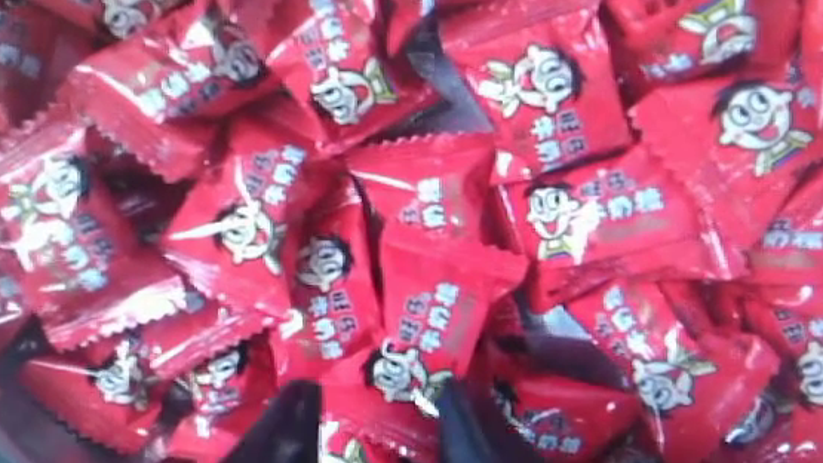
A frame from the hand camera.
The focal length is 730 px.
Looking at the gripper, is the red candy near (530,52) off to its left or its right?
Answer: Right
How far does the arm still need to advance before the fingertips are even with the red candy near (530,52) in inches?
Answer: Around 1.2 inches
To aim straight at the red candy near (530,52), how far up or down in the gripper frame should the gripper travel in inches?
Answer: 2.2 inches up
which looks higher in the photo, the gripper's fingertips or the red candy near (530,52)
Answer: The red candy near (530,52)
